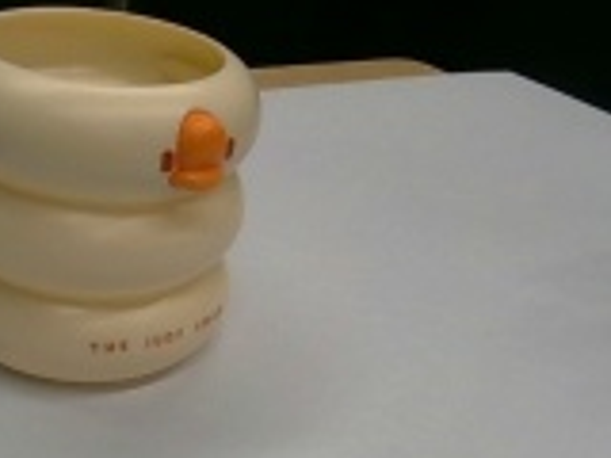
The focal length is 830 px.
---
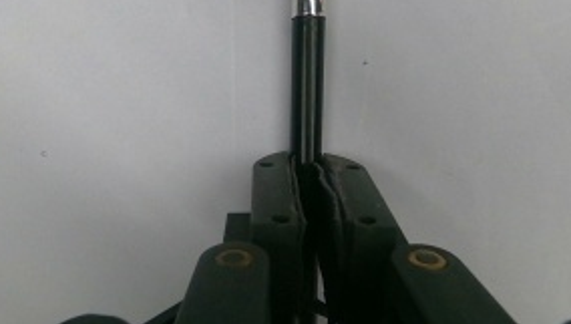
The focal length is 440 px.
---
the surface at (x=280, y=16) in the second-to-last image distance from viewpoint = 67.1 inches
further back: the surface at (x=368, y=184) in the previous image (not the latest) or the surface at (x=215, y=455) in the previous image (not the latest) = The surface at (x=368, y=184) in the previous image (not the latest)
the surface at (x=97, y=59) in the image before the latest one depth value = 11.4 inches
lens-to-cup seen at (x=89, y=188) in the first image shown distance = 8.7 inches
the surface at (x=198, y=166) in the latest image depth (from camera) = 4.2 inches
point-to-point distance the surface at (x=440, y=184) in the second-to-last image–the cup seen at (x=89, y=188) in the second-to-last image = 11.3 inches
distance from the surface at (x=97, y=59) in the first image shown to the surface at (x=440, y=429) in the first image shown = 6.8 inches
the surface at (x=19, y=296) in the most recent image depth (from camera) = 4.2 inches
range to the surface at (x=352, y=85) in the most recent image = 4.2 inches
